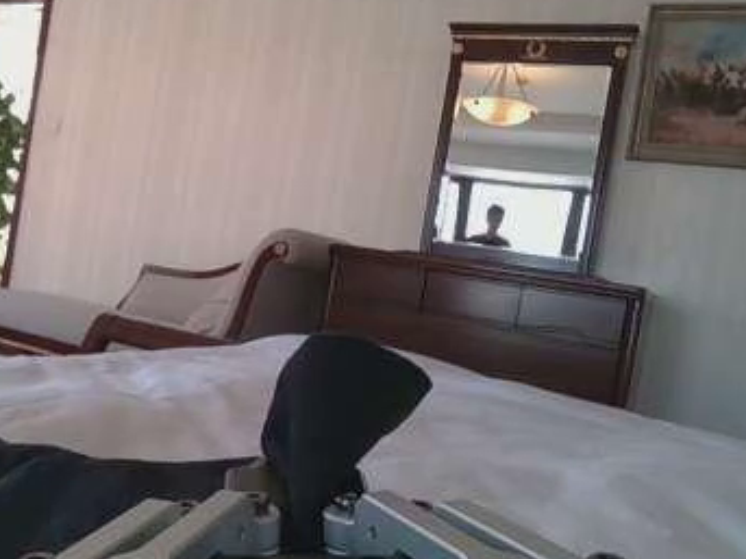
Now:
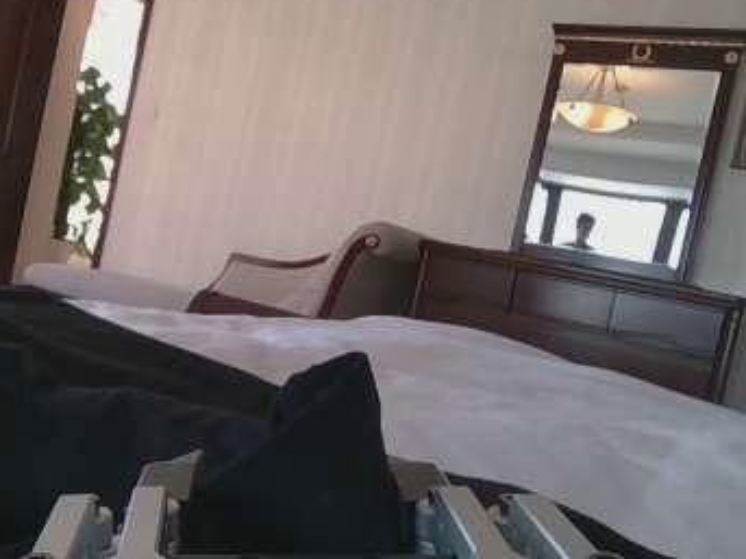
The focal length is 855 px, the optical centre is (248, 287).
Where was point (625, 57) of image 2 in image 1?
[520, 55]
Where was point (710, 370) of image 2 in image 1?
[615, 360]
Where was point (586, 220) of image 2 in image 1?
[495, 211]
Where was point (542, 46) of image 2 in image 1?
[440, 46]
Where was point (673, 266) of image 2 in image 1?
[577, 257]
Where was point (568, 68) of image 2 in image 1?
[467, 66]
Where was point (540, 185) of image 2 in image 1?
[449, 180]
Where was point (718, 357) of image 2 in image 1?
[623, 347]
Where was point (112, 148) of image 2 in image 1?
[18, 161]
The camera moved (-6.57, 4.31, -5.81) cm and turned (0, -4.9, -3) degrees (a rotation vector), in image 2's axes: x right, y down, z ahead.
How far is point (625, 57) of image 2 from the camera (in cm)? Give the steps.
In image 1: (520, 55)
Lens distortion: small
With the camera's turn undone = (520, 55) rotated by (0, 4.9, 3) degrees = (615, 64)
Shift in x = 615 − 625 = -10 px
Pixels from centre = 615 − 248 = 367 px
Depth = (focal length × move right − pixels from centre × move ahead) ÷ shift = (855 × (-6.57) − 367 × (-5.81)) ÷ (-10) = (-5617.35 − (-2132.27)) ÷ (-10) = -3485.08 ÷ (-10) = 348.5 cm
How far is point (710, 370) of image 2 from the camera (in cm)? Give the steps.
In image 1: (615, 360)
Lens distortion: small
With the camera's turn undone = (615, 360) rotated by (0, 4.9, 3) degrees = (700, 385)
Shift in y = 385 − 370 = 15 px
Pixels from centre = 385 − 287 = 98 px
Depth = (focal length × move down − pixels from centre × move ahead) ÷ shift = (855 × 4.31 − 98 × (-5.81)) ÷ 15 = (3685.05 − (-569.38)) ÷ 15 = 4254.43 ÷ 15 = 283.6 cm
